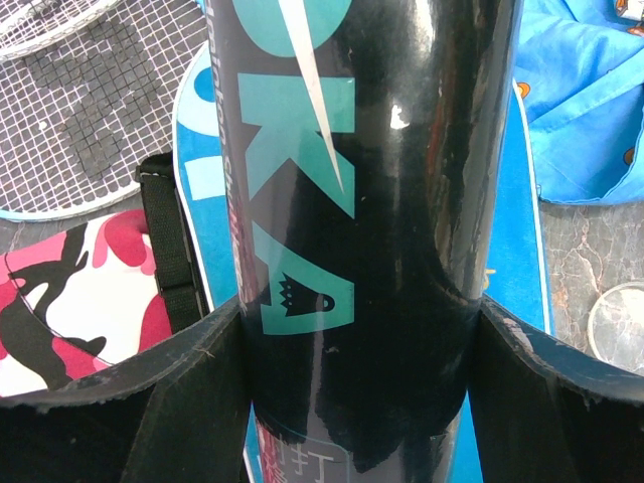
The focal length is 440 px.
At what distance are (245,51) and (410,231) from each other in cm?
4.3

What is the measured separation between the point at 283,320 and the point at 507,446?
57 mm

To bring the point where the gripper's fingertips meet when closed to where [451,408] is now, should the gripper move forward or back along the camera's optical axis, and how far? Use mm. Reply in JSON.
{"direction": "back", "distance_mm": 37}

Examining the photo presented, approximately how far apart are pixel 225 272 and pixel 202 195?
5.2 centimetres

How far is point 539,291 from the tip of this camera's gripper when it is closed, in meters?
0.167

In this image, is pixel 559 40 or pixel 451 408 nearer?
pixel 451 408

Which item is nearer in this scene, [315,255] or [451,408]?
[315,255]

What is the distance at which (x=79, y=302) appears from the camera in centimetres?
29.5

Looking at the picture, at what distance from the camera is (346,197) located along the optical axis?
0.078m

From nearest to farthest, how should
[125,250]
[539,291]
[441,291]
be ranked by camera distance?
[441,291] → [539,291] → [125,250]

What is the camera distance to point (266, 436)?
12.2cm

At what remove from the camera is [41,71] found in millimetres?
374

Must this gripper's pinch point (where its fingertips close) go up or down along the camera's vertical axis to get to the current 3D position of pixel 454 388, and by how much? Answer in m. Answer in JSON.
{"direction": "down", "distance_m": 0.019}

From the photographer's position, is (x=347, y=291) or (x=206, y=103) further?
(x=206, y=103)

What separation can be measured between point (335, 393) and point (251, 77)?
0.225 feet

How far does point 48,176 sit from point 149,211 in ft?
0.402

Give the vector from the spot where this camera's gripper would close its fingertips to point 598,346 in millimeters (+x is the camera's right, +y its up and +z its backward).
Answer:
(168, -50, -118)

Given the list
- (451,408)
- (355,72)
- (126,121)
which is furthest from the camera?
(126,121)

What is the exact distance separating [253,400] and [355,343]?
0.048m

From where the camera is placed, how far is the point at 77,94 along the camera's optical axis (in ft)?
1.192

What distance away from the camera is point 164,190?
0.957 ft

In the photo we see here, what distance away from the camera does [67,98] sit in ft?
1.194

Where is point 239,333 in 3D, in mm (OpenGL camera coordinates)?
(-21, -24, -116)

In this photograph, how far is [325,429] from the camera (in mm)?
105

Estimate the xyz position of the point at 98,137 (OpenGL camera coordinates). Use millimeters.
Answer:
(-170, 80, -352)

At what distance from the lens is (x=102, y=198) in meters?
0.337

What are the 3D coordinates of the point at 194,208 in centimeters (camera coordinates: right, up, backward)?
(-8.0, 2.1, -28.7)
